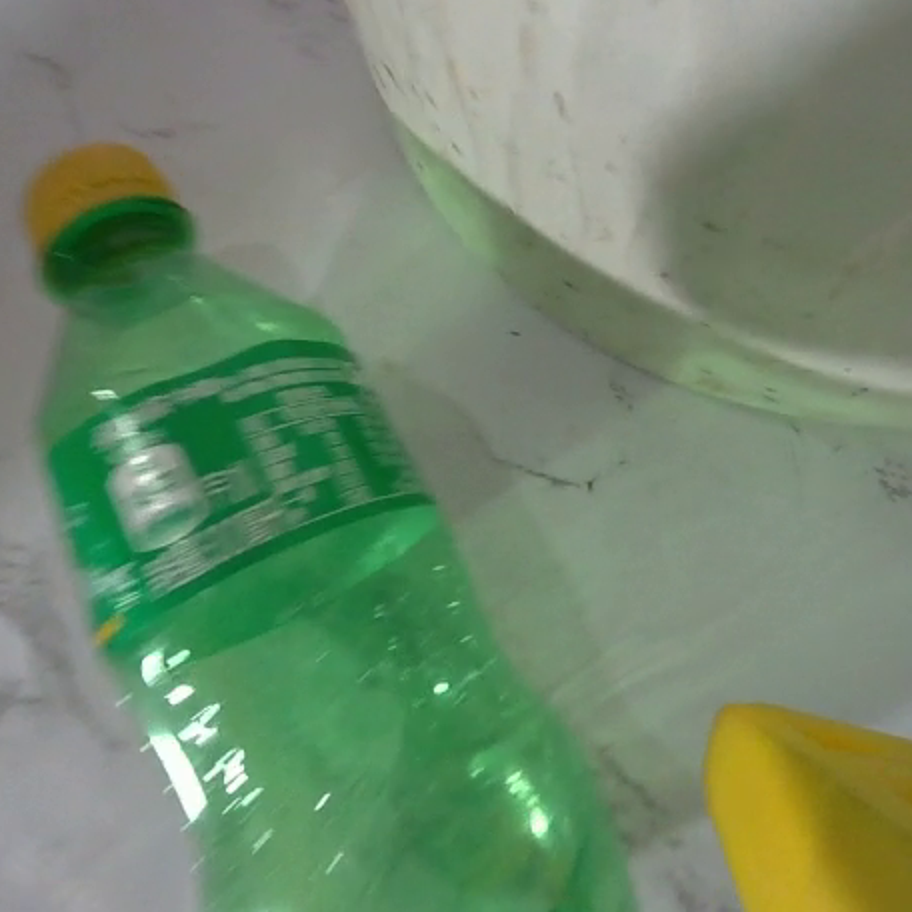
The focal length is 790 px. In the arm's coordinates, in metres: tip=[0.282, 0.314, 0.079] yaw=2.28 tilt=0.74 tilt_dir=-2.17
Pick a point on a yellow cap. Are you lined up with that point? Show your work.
Yellow cap: at (105, 193)
Going straight down, the gripper lands at: (380, 728)
Offset right in the image: about -0.049 m
Offset up in the image: about 0.091 m
Image right, in the arm's axes = (cos(yaw), sin(yaw)) = (cos(2.28), sin(2.28)) = (-0.651, 0.759)
Image up, in the arm's axes = (-sin(yaw), cos(yaw)) = (-0.759, -0.651)
Move = offset right * image right + offset up * image up = -0.049 * (-0.651, 0.759) + 0.091 * (-0.759, -0.651) = (-0.037, -0.096) m
Goal = tip + move = (0.282, 0.314) + (-0.037, -0.096) = (0.245, 0.218) m
Distance to move = sqrt((-0.037)^2 + (-0.096)^2) = 0.103 m
Lined up (within 0.02 m)? 0.103 >= 0.02, so no
